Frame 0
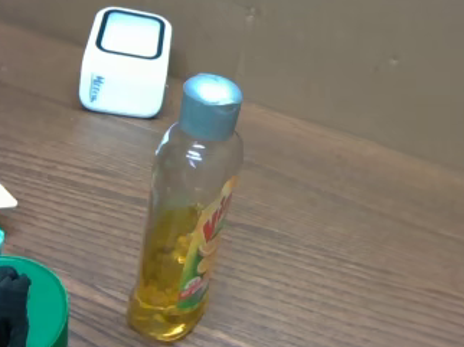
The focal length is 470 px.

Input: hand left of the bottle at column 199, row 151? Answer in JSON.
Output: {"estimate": false}
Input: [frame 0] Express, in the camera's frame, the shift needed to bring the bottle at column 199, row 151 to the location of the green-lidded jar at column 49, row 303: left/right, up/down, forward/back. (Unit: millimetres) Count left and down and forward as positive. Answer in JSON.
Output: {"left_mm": 56, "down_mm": 61, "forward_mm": -44}
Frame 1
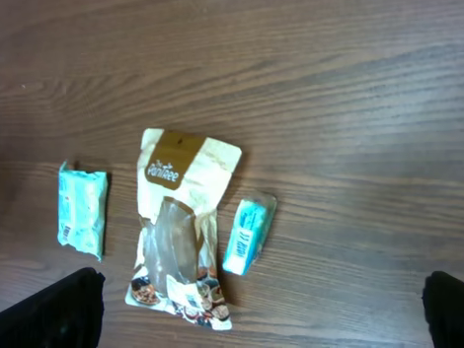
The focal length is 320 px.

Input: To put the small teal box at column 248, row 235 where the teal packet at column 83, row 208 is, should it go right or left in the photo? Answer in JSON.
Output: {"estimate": "left"}
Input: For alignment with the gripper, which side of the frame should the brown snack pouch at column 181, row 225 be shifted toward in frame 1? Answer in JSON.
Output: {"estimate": "right"}
